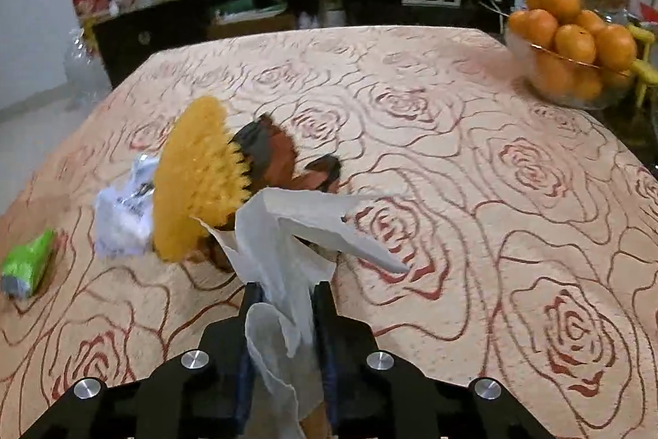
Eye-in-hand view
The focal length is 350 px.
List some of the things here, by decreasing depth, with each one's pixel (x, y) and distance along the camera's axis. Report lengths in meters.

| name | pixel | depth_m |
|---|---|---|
| orange fruit | [516, 21] | 0.304 |
| orange fruit | [554, 78] | 0.280 |
| orange fruit | [541, 27] | 0.262 |
| crumpled white plastic wrapper | [123, 225] | 0.202 |
| green packet | [23, 270] | 0.187 |
| yellow brush | [200, 174] | 0.145 |

